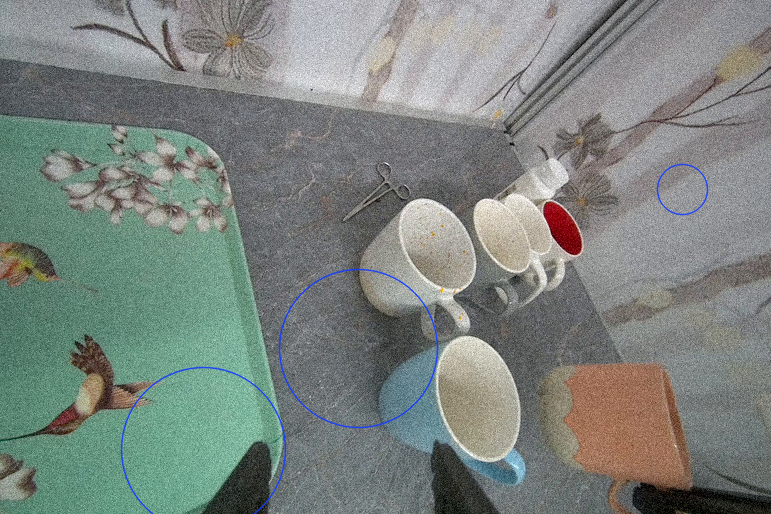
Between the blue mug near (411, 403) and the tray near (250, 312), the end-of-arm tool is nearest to the blue mug.
